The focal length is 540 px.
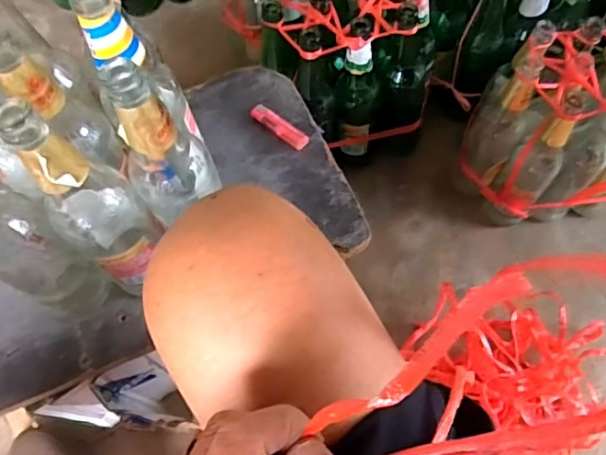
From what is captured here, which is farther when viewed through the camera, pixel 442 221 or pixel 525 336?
pixel 442 221

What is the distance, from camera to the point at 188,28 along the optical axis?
3.968 ft

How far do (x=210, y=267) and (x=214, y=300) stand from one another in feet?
0.05

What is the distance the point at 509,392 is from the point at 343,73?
49.6 cm

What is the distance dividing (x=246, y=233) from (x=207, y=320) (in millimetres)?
47

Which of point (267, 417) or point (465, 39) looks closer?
point (267, 417)

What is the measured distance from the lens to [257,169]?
658mm

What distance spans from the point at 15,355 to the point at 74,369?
0.07 meters

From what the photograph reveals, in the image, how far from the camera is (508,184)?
0.77 m

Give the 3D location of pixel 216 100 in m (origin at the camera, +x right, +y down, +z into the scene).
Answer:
(-0.107, -0.159, 0.714)

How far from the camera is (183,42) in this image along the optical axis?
1.22m

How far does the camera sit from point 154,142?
0.42 meters

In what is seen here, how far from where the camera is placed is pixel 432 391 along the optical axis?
31.3 centimetres

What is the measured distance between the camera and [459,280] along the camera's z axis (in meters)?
0.83

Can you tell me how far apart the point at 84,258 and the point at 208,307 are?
0.29 m

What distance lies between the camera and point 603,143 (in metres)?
0.72

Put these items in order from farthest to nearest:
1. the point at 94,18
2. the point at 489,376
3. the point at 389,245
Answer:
the point at 389,245 → the point at 489,376 → the point at 94,18

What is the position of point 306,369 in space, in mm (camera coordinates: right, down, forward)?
(3, 70, 262)

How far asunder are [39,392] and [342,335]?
1.355 ft

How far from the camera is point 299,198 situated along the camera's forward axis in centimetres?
64.9

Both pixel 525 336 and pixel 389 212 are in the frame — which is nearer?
pixel 525 336

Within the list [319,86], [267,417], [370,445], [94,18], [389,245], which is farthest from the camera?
[389,245]

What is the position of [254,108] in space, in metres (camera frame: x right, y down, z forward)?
(-0.056, -0.146, 0.687)
